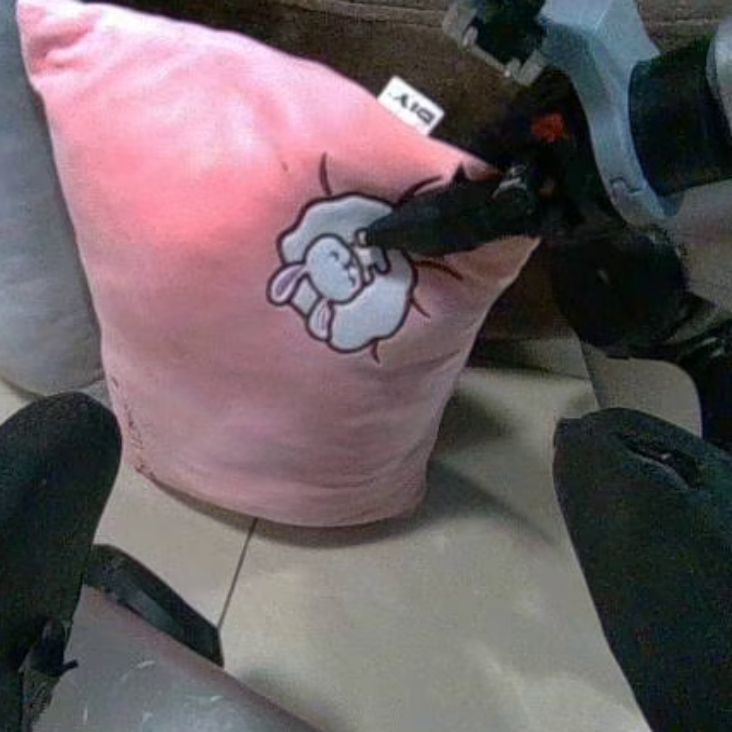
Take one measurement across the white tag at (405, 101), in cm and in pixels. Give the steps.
Physical size: about 2.9 cm
Edges: (385, 86), (436, 124)
Size in pixels = sqrt((436 - 385)^2 + (124 - 86)^2) = 64 px
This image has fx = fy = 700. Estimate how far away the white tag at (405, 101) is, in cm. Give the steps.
Depth = focal length * physical size / size in pixels = 700 * 2.9 / 64 = 31.7 cm
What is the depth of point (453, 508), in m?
0.59
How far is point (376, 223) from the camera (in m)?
0.34
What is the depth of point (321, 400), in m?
0.42
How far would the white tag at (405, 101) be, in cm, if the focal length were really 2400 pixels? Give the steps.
Depth = focal length * physical size / size in pixels = 2400 * 2.9 / 64 = 108.8 cm
